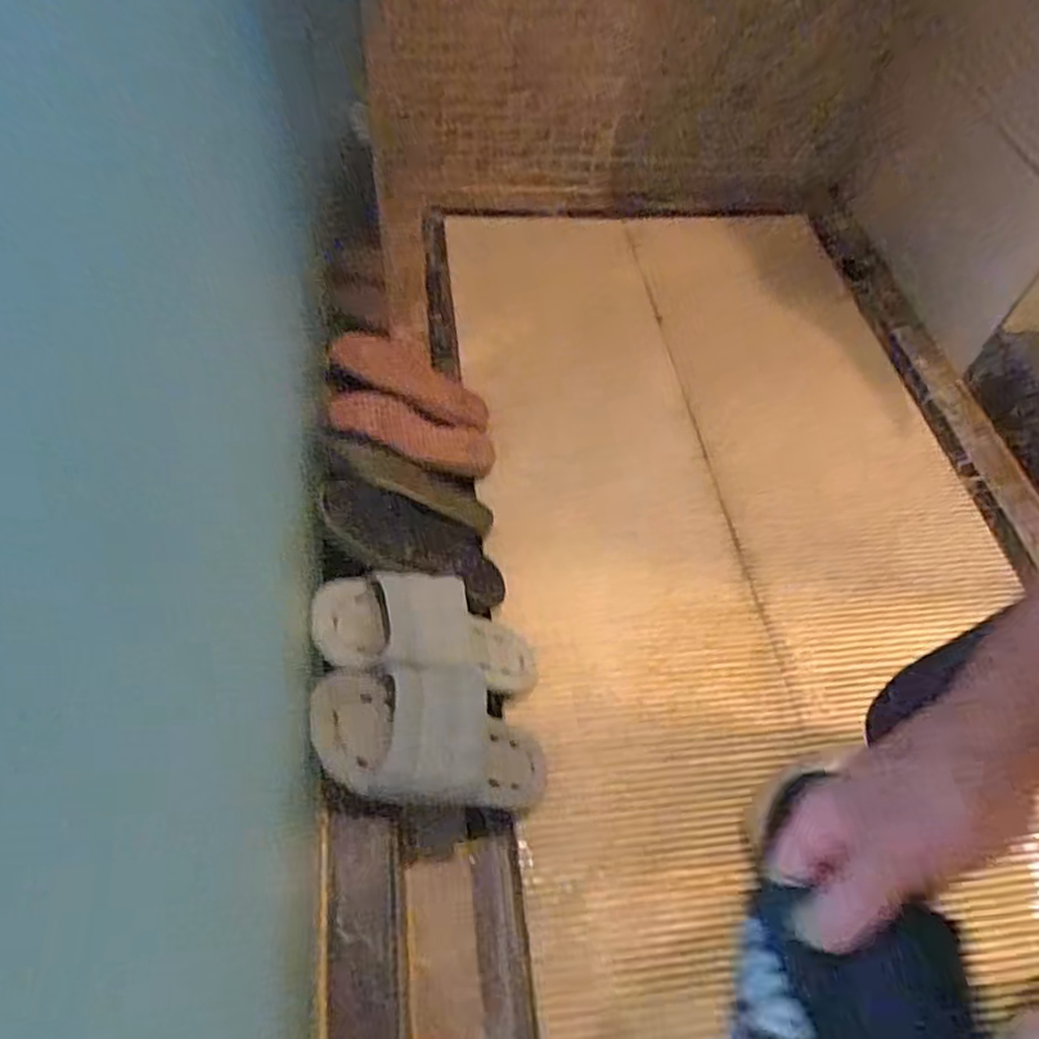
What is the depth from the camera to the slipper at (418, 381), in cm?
98.4
